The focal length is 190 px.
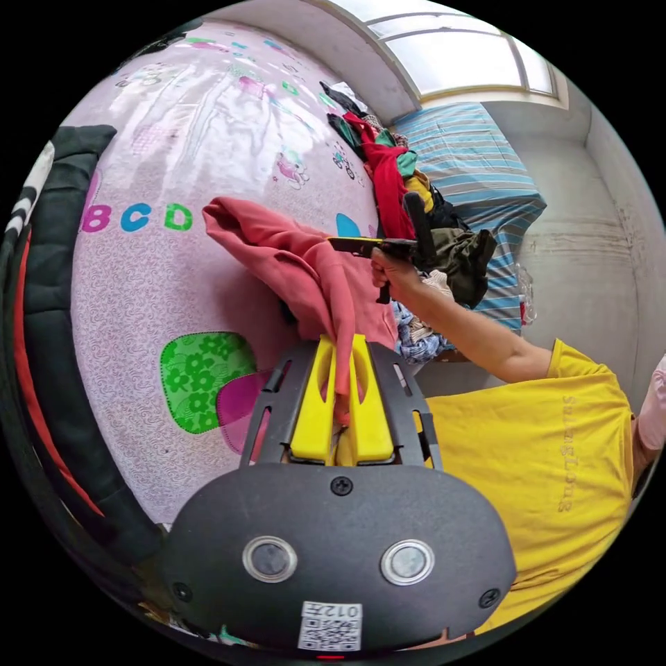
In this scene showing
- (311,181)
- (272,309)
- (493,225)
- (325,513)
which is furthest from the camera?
(493,225)

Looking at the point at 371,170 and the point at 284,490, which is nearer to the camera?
the point at 284,490

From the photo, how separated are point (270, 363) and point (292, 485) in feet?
0.902

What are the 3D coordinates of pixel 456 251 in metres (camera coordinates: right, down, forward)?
(0.682, -0.491, 0.912)

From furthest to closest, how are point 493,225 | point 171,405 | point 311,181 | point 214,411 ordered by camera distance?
point 493,225, point 311,181, point 214,411, point 171,405

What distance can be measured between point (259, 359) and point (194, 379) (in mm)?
103

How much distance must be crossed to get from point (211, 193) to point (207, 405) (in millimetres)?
312

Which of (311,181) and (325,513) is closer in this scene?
(325,513)

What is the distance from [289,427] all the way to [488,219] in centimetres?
166.3

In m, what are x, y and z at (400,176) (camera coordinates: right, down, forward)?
(0.258, -0.642, 0.590)

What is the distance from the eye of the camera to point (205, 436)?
0.206 m

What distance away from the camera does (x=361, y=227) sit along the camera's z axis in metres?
0.591

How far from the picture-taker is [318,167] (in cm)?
42.5

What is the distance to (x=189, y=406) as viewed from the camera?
0.640ft

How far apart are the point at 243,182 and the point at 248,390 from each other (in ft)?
1.170

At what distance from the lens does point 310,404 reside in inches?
3.10

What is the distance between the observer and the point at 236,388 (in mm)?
254

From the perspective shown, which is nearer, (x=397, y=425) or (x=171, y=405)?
(x=397, y=425)

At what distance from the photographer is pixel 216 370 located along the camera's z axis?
0.232 m

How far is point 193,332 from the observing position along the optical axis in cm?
20.9

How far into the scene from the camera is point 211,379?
0.740 feet

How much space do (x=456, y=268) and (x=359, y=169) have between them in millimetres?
757

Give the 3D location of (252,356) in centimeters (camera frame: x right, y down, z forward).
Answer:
(-12.6, 2.7, 27.9)
